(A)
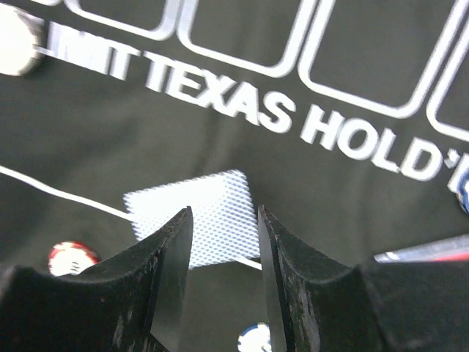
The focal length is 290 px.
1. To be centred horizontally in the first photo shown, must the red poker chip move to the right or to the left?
right
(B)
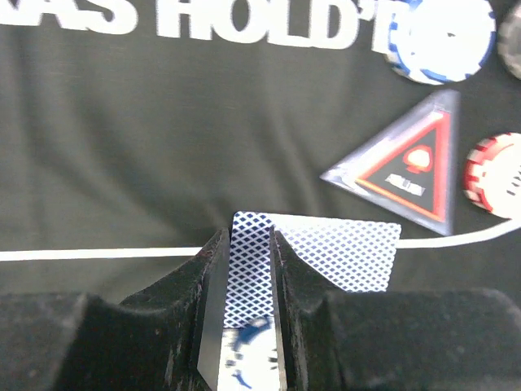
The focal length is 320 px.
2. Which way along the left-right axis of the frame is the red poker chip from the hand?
right
